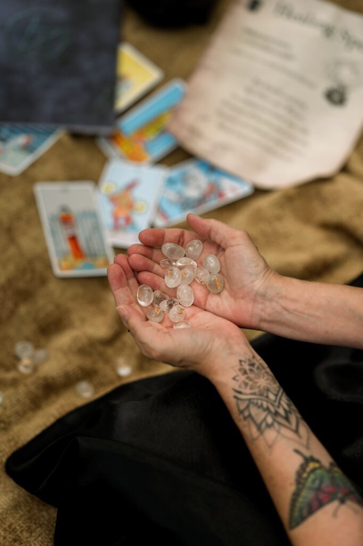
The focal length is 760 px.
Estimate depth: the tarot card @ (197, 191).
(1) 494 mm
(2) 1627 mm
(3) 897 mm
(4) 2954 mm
(3)
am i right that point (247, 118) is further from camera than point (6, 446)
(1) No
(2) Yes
(2)
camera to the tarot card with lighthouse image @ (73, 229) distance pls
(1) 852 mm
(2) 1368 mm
(1)
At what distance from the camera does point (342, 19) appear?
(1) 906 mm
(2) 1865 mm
(1)
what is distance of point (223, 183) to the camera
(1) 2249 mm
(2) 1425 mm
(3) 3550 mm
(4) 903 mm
(4)
